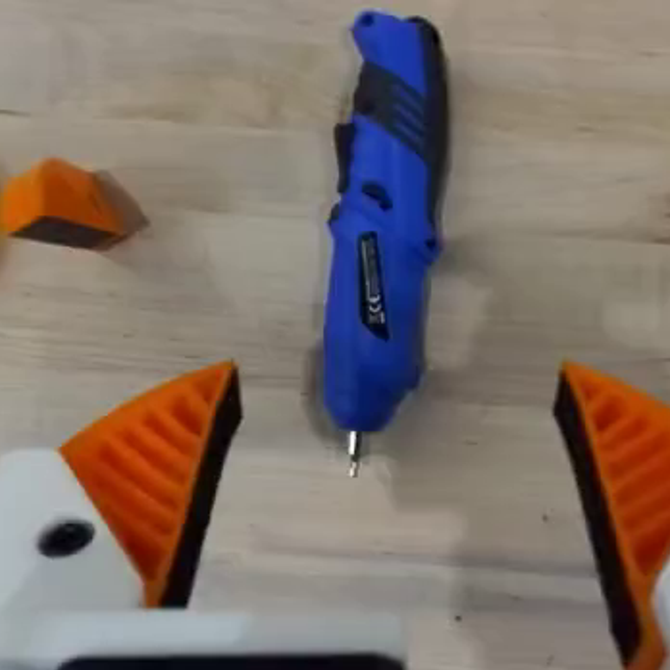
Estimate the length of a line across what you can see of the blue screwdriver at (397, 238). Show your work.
Actual span ≈ 5.4 cm
Opposite edges: (329, 234), (440, 241)
Span in the image = √((440 - 329)² + (241 - 234)²) = 111 px
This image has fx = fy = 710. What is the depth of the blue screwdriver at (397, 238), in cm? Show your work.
Depth = focal length × actual span / span in the image = 710 × 5.4 / 111 = 34.5 cm
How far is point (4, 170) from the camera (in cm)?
37.7
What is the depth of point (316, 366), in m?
0.377
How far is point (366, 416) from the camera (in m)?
0.339
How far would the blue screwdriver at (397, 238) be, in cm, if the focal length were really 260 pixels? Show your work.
Depth = focal length × actual span / span in the image = 260 × 5.4 / 111 = 12.6 cm
